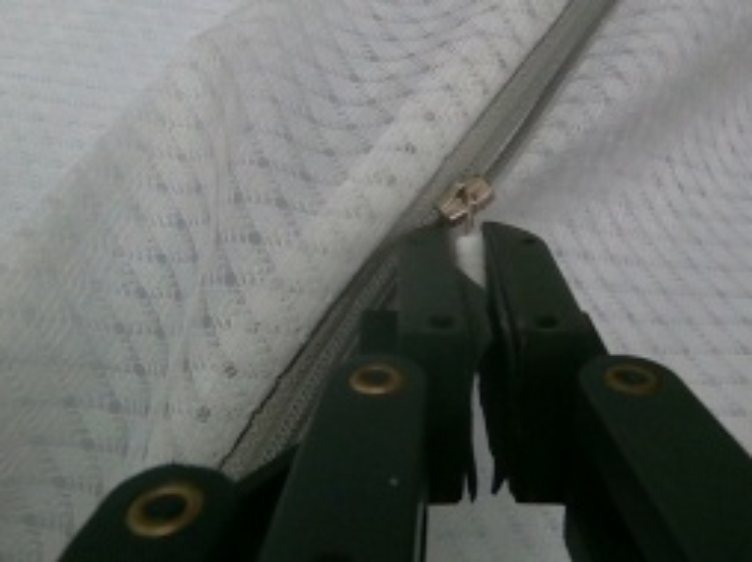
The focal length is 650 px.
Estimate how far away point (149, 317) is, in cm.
11.0
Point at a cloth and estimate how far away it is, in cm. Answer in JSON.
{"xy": [250, 66], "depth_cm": 14.1}
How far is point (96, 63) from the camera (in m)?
0.17
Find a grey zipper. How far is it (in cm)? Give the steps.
Location: (487, 152)
Edges: (442, 163), (488, 199)
Size in the image = √((488 - 442)² + (199 - 163)²) = 58 px
True size ≈ 1.1 cm
Distance from the camera = focal length · true size / size in the image = 650 · 1.1 / 58 = 12.3 cm
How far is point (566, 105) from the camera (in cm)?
15.7
